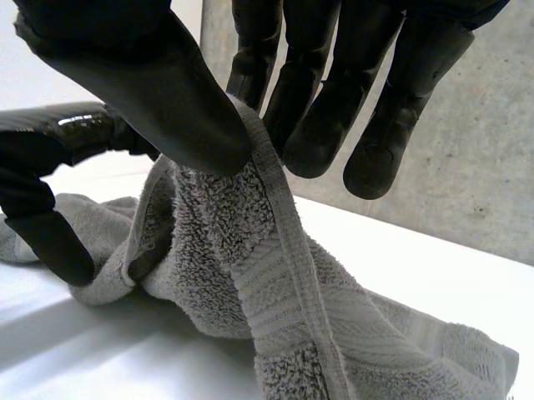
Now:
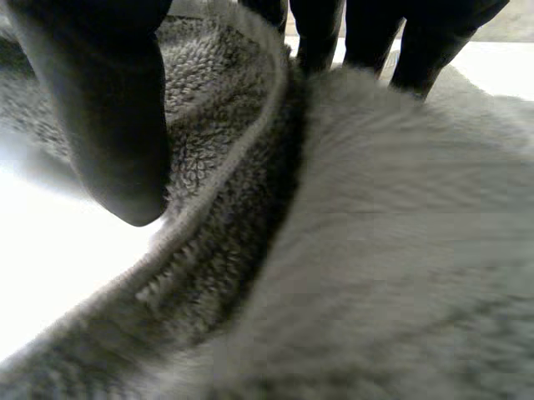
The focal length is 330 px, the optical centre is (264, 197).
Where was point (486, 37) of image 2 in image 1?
[464, 241]
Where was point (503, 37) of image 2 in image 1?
[477, 245]
